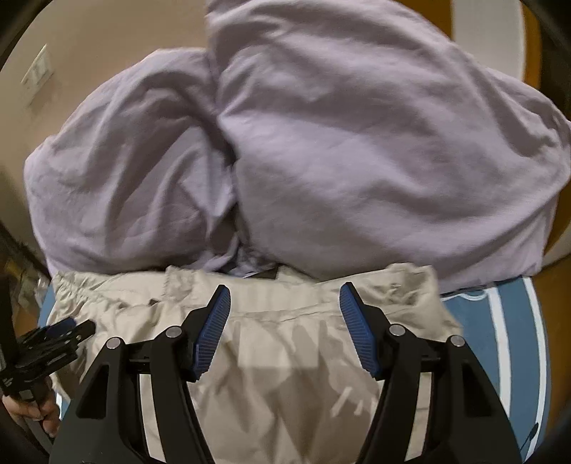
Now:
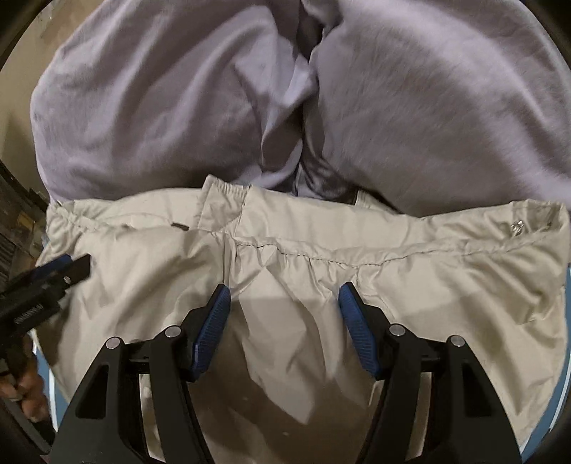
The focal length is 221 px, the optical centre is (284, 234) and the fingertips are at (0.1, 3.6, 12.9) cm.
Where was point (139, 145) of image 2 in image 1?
[124, 239]
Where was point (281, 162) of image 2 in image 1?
[225, 249]
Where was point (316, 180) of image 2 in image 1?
[251, 259]
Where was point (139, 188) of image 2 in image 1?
[125, 268]
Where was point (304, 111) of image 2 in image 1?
[234, 214]
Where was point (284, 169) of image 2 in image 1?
[228, 253]
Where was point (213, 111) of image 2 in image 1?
[172, 218]
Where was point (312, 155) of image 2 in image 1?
[244, 243]
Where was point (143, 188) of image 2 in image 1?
[128, 269]
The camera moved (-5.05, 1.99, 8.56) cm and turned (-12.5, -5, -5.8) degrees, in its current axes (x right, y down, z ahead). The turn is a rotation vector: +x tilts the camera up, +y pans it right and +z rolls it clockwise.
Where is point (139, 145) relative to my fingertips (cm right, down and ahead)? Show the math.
Same point in image 1: (124, 239)
Lens distortion: too large to triangulate
Depth ≈ 17.3 cm
Right of the camera ≈ -14.6 cm
Down from the camera ≈ -8.9 cm
From the fingertips = (right, down, depth) - fingertips = (-14.6, -8.9, 17.3) - (0.1, 3.6, 12.9) = (-14.7, -12.5, 4.4) cm
Is that point where the fingertips would close? no
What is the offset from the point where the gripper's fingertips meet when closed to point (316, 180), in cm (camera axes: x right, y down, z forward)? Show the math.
Same point in image 1: (251, 259)
Lens distortion: small
Corrected for the turn = (251, 259) rotated by (12.5, 5, 5.8) degrees = (271, 208)
Shift in x = 271 - 316 = -45 px
Pixels from centre = 271 - 284 = -13 px
Depth = (focal length × move right - pixels from centre × move ahead) / shift = (221 × (-5.05) - (-13) × 8.56) / (-45) = (-1116.05 - (-111.28)) / (-45) = -1004.77 / (-45) = 22.3 cm
Right of the camera ≈ 3.3 cm
Down from the camera ≈ -5.7 cm
From the fingertips = (right, down, depth) - fingertips = (3.3, -5.7, 22.3) - (0.1, 3.6, 12.9) = (3.2, -9.3, 9.4) cm
Is that point where the fingertips would close? no
